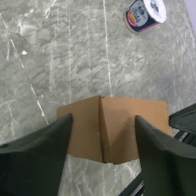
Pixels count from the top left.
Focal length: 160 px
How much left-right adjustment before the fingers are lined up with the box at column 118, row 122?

0.6 in right

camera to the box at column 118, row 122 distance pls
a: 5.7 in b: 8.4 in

a

